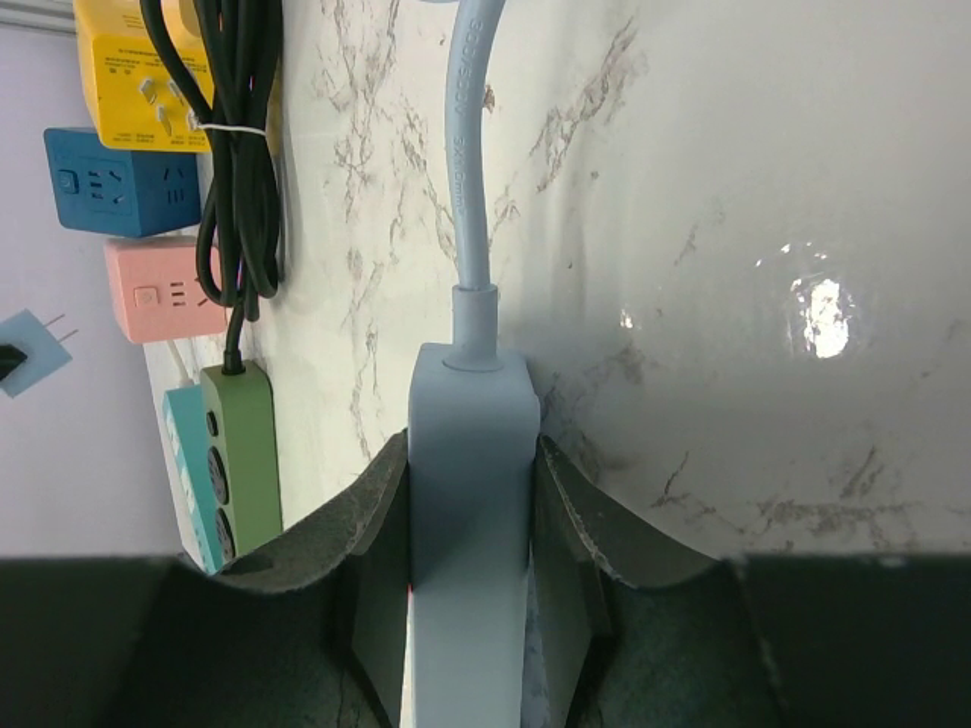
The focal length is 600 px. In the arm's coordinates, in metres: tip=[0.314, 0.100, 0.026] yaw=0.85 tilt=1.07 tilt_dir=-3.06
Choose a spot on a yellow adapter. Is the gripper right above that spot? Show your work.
Yellow adapter: at (140, 109)
Spot straight below the gripper: (531, 433)
Error right in the picture ≈ -0.266 m
Error up in the picture ≈ 0.121 m
Picture right, in the arm's axes = (cos(yaw), sin(yaw)) = (cos(0.85), sin(0.85)) = (0.660, 0.751)
Picture up, in the arm's axes = (-sin(yaw), cos(yaw)) = (-0.751, 0.660)
Move = error right · picture right + error up · picture up = -0.266 · (0.660, 0.751) + 0.121 · (-0.751, 0.660) = (-0.266, -0.120) m
Goal = tip + move = (0.314, 0.100) + (-0.266, -0.120) = (0.048, -0.020) m
Length of the move = √((-0.266)² + (-0.120)²) = 0.292 m
Lined up (within 0.02 m)? 0.292 ≥ 0.02, so no
